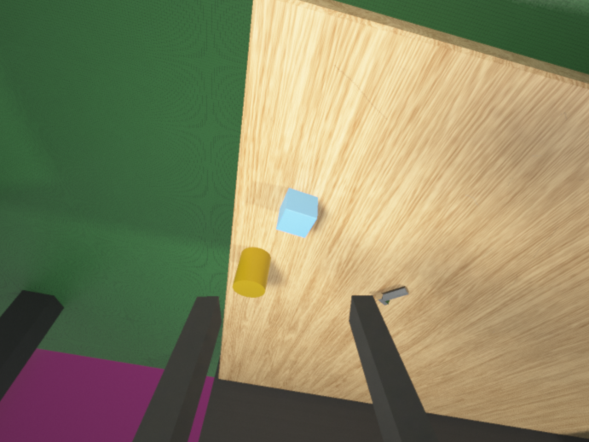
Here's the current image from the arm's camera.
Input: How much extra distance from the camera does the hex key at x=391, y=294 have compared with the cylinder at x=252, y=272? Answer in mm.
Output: 50 millimetres farther.
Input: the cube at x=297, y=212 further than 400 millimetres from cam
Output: nope
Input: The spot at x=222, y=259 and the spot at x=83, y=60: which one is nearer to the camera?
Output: The spot at x=83, y=60 is closer to the camera.
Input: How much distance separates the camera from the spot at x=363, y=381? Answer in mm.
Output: It's roughly 573 millimetres from the lens.
